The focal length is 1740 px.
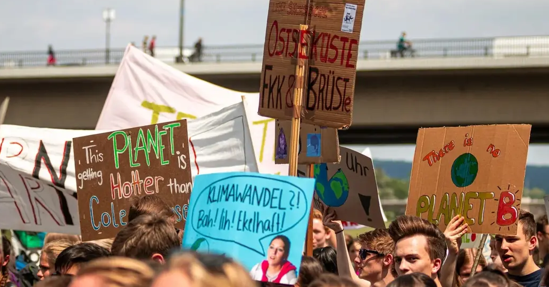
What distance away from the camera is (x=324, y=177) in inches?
554

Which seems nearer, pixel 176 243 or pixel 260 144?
pixel 176 243

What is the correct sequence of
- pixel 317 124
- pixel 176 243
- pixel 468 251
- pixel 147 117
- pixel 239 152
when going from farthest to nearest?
pixel 147 117, pixel 239 152, pixel 468 251, pixel 317 124, pixel 176 243

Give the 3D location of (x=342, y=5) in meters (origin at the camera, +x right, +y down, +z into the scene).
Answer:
(0.41, -0.83, 10.46)

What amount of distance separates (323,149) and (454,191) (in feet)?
4.31

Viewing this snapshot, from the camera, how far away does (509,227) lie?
11.1 m

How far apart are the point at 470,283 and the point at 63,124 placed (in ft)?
138

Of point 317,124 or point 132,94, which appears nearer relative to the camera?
point 317,124

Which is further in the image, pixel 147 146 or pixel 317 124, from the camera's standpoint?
pixel 147 146

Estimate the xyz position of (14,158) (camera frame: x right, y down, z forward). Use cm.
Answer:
(-246, 14, 1643)

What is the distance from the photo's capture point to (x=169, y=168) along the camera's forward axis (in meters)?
13.6

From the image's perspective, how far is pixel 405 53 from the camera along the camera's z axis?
4744 cm

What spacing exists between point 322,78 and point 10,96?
41.2m

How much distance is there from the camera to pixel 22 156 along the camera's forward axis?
1649cm

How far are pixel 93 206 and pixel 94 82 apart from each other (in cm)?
3690

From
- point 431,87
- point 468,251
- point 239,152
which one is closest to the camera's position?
point 468,251

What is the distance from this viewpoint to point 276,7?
1079 cm

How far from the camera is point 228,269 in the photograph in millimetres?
4465

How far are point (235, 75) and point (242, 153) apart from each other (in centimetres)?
3284

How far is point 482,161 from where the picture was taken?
1179 centimetres

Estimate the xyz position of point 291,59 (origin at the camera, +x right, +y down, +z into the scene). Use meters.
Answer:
(0.11, -0.51, 10.65)

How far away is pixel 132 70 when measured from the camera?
2084 cm

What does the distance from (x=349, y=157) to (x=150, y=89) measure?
22.4ft
